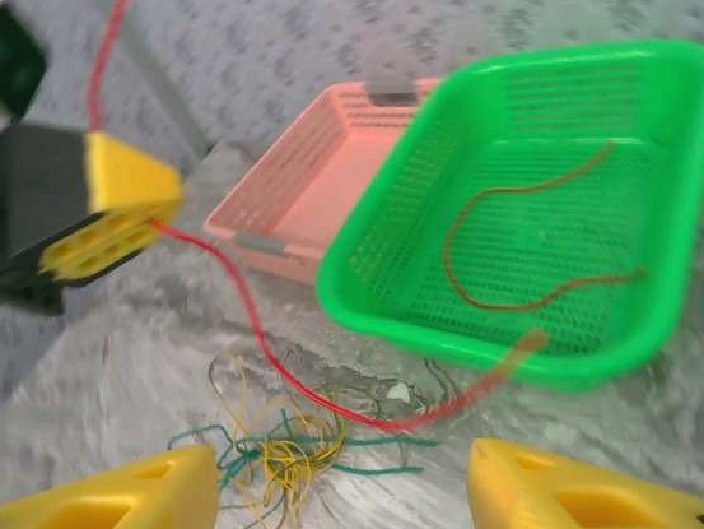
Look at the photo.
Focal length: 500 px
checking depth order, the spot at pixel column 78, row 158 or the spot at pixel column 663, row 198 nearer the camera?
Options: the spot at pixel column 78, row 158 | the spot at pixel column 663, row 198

the spot at pixel column 78, row 158

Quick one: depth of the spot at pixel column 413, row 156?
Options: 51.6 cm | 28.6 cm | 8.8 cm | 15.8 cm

51.6 cm

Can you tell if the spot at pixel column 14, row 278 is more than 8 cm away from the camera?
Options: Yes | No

Yes

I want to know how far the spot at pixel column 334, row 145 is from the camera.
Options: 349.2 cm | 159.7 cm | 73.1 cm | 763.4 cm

73.1 cm

